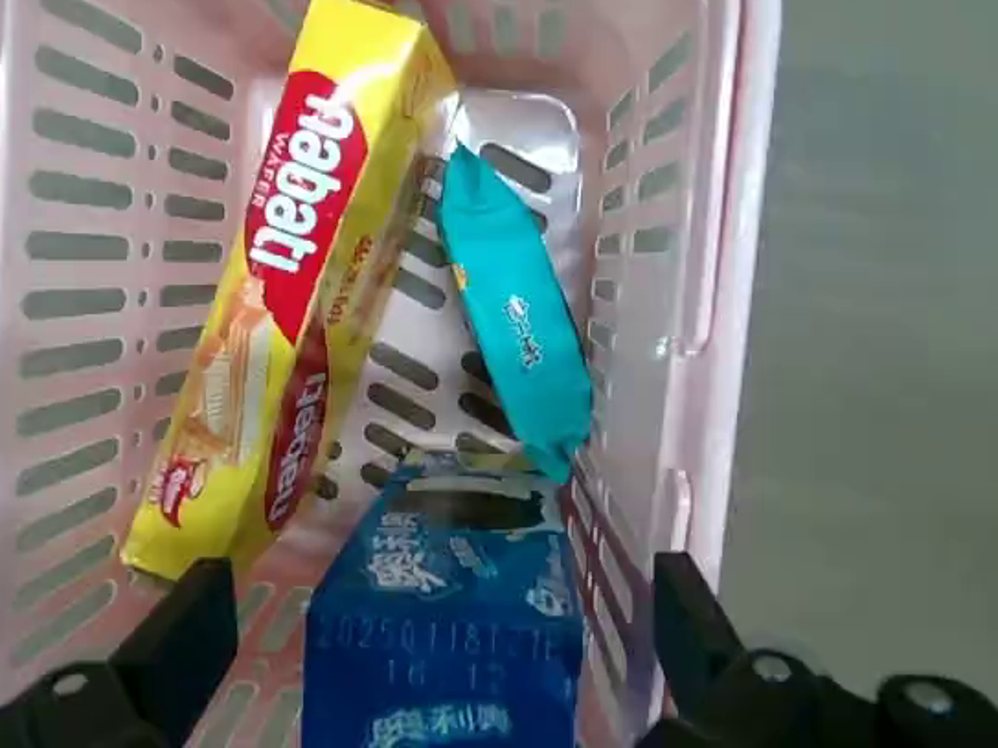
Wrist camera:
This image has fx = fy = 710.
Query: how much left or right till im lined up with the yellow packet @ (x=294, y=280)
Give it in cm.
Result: Something like 5.2 cm to the left.
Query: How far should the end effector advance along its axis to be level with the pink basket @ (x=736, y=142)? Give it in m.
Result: The pink basket @ (x=736, y=142): 0.013 m.
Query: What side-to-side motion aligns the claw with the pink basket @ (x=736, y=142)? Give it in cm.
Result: For the pink basket @ (x=736, y=142): 6.3 cm to the right.
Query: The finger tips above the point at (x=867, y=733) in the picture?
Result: Yes.
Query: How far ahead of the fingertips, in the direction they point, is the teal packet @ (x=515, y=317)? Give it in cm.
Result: Something like 12.0 cm.
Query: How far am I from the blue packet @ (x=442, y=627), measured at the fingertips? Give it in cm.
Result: Estimated at 1.5 cm.
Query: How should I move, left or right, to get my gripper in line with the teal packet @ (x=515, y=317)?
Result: right
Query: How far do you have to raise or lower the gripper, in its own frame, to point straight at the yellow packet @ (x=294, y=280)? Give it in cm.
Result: For the arm to point straight at the yellow packet @ (x=294, y=280), its up/down shift in gripper coordinates is 5.6 cm up.
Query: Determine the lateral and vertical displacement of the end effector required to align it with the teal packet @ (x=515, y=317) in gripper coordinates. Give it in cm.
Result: To center the teal packet @ (x=515, y=317) on the tool axis, the gripper moves 1.8 cm to the right and 3.8 cm up.
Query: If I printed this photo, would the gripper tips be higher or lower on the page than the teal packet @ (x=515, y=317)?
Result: The gripper tips are lower in the photo.
